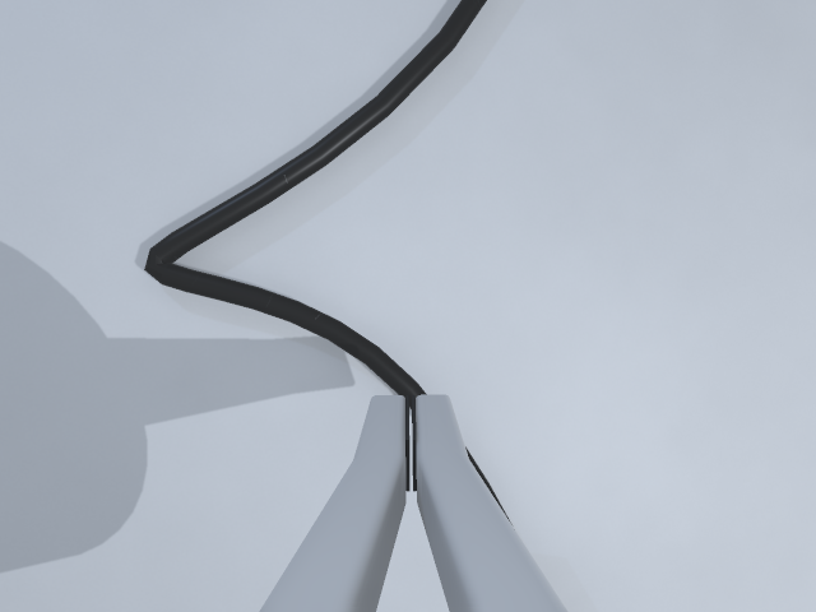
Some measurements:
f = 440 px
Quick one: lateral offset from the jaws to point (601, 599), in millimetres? It's 66 mm right.
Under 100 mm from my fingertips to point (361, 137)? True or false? true
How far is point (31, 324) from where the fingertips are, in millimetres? Estimated at 112 mm.
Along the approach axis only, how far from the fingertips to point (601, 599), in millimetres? 10 mm.
